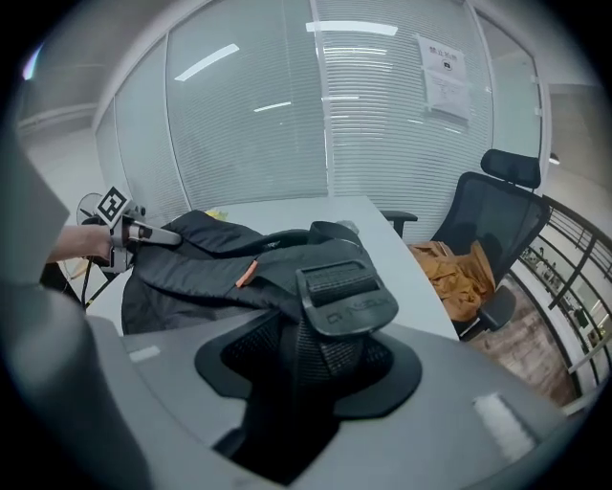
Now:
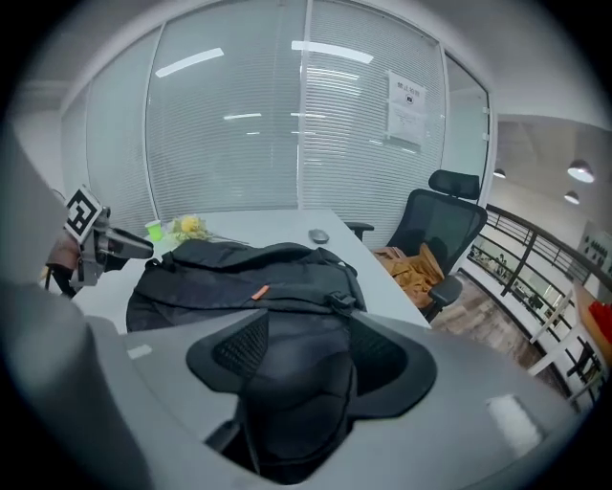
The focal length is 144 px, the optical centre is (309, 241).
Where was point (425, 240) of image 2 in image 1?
[477, 236]
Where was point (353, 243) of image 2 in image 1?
[389, 239]
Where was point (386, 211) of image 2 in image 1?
[433, 199]
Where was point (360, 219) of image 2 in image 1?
[403, 208]
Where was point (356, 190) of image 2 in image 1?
[395, 175]
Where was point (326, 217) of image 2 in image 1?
[360, 207]
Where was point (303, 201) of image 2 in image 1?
[335, 188]
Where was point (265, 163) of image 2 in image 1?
[291, 150]
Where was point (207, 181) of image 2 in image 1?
[236, 174]
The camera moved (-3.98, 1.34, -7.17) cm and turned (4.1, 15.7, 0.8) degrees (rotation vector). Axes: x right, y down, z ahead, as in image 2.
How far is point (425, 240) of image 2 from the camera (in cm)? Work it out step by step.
Same point in image 1: (477, 236)
Lens distortion: too large to triangulate
Depth ≈ 73.4 cm
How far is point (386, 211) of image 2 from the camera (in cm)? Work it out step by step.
Same point in image 1: (433, 199)
Lens distortion: too large to triangulate
Depth ≈ 96.3 cm
